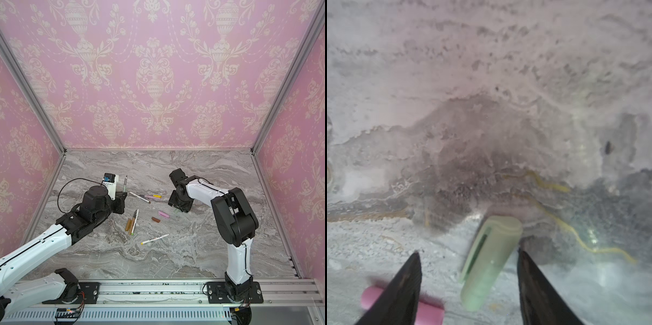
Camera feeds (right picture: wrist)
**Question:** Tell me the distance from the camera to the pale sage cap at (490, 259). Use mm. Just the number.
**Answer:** 92

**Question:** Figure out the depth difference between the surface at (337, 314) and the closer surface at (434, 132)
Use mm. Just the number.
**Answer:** 70

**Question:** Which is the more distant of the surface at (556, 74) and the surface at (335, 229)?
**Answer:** surface at (335, 229)

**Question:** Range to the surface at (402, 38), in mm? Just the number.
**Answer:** 68

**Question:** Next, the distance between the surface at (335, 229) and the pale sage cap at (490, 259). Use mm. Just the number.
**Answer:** 106

